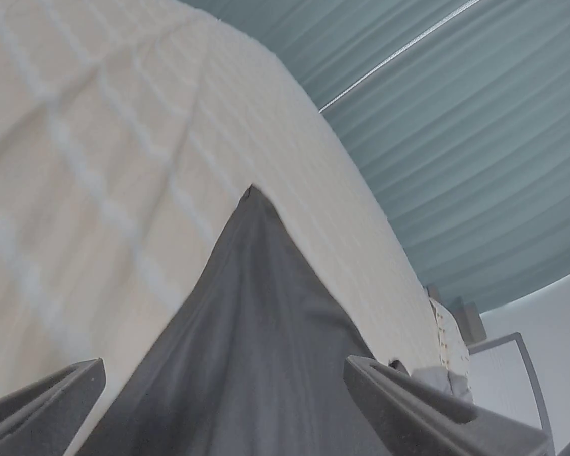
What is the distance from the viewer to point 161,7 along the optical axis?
39.5cm

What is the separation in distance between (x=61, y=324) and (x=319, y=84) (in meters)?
1.613

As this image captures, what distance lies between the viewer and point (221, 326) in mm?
185

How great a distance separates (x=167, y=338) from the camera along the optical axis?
0.149 m

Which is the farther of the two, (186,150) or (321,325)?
(321,325)

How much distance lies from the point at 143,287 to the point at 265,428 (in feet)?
0.479

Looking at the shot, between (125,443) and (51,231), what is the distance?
5.14 inches

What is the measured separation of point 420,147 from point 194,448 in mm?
1617

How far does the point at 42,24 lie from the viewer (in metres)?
0.152

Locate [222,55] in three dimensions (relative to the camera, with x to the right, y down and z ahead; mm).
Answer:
(-124, -392, 515)

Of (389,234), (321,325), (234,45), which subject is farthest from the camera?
(389,234)

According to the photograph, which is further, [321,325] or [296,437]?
[321,325]

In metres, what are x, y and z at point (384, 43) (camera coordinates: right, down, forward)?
(0.574, -0.973, 1.232)

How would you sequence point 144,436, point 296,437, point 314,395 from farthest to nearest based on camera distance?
point 314,395 > point 296,437 > point 144,436

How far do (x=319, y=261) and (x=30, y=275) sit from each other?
1.149 ft

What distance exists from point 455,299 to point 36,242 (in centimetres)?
214.8

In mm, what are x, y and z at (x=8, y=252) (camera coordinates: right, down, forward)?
(-145, 12, 89)

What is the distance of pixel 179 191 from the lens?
220mm

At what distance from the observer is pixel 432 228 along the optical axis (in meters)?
1.537

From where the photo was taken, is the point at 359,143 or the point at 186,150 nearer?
the point at 186,150

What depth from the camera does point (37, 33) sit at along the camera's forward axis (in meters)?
0.145

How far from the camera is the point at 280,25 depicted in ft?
4.357

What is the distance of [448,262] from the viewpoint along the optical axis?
5.261 feet
